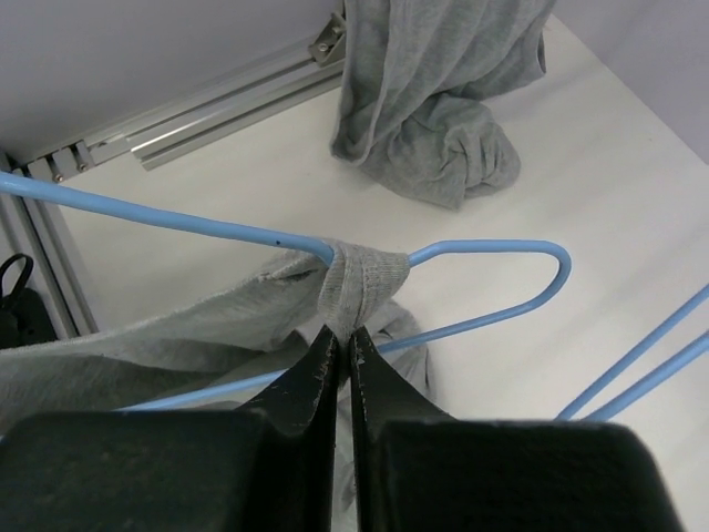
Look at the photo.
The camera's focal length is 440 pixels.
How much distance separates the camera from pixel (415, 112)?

47.5cm

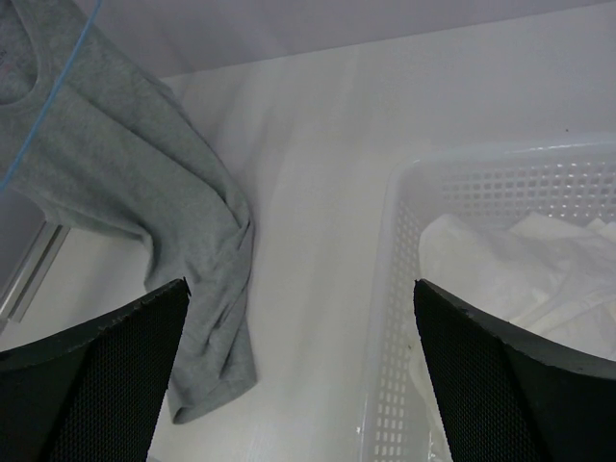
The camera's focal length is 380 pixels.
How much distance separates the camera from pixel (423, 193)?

40.7cm

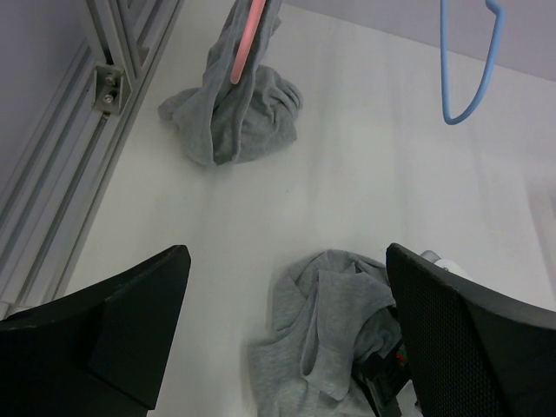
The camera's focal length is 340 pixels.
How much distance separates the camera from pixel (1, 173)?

39.3cm

